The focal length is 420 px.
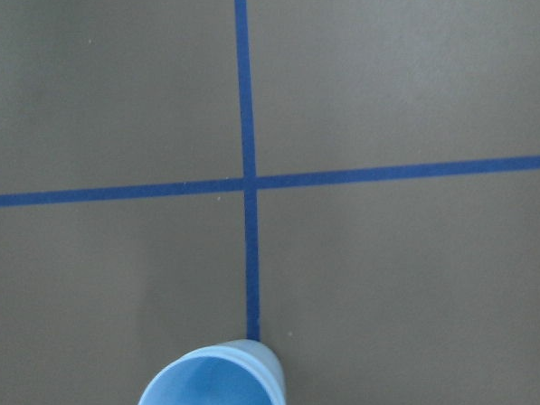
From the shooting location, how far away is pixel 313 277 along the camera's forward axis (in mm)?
305

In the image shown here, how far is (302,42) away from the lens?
1.080ft

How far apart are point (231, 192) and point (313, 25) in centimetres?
14.7

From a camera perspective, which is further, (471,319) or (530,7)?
(530,7)

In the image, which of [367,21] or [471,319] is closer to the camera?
[471,319]

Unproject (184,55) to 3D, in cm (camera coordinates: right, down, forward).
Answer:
(-6.9, -11.9, 34.0)

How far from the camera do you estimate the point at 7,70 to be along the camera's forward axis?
0.358 meters

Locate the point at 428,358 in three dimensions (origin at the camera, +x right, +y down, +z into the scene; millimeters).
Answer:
(110, 109, 289)

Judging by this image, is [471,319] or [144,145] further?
[144,145]

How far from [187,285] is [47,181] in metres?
0.145

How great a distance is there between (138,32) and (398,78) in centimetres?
21.4

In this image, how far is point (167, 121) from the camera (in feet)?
1.098

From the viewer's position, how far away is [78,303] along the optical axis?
0.324 m

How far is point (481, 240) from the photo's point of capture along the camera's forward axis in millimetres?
294

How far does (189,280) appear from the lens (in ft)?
1.037

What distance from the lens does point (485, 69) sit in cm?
30.9

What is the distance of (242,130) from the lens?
0.326 m

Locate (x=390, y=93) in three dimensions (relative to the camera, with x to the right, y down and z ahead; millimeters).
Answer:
(91, -83, 316)

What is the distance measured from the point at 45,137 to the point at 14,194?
0.052m

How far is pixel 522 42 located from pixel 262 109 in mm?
201

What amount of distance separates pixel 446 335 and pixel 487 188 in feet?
0.358
